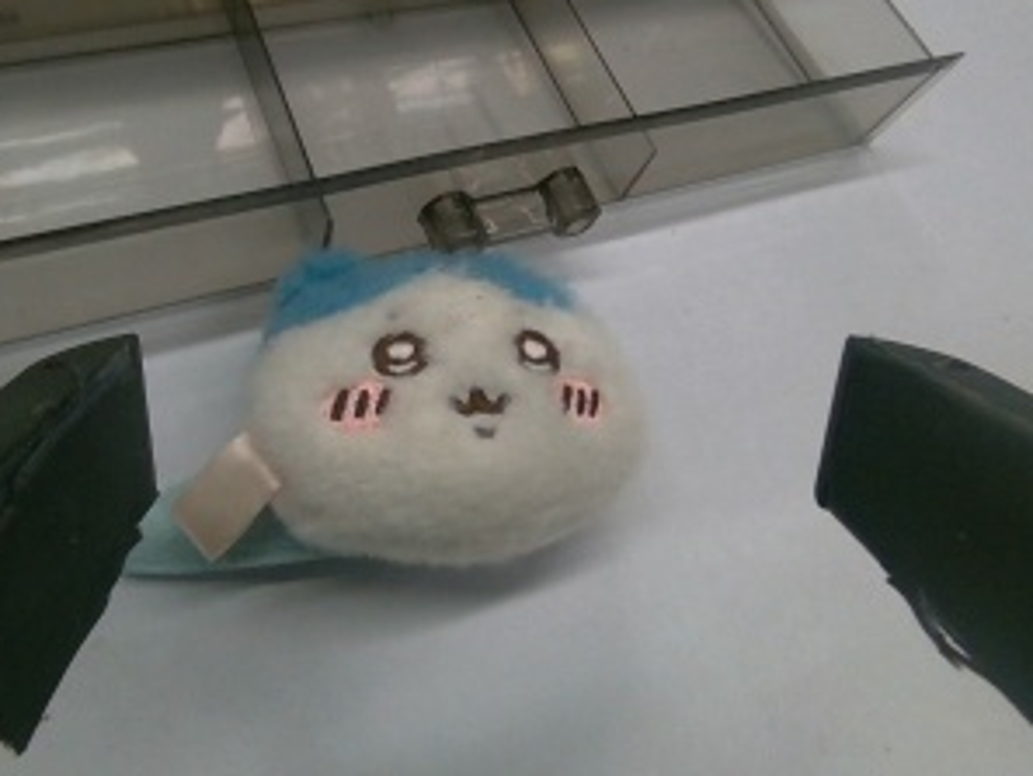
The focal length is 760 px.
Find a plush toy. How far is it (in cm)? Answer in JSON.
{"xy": [436, 447], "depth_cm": 10.7}
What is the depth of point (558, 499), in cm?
11.1
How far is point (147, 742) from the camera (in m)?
0.11
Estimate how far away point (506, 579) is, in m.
0.13
